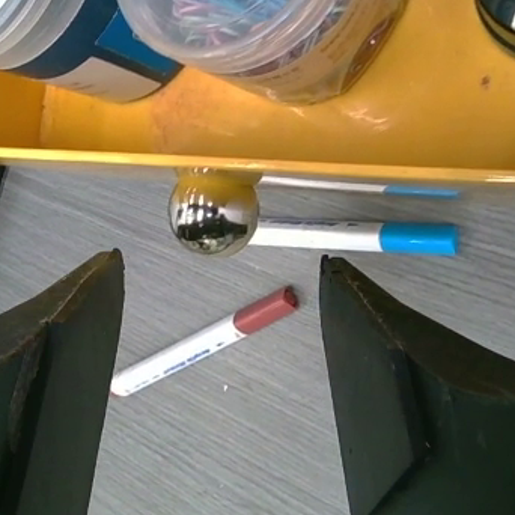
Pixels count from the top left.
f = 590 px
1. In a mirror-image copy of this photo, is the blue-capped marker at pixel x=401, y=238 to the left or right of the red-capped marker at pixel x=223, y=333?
Left.
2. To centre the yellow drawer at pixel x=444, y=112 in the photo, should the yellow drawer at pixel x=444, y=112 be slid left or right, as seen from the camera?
Left.
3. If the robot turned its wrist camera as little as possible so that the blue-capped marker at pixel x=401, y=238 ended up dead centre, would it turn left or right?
Right.
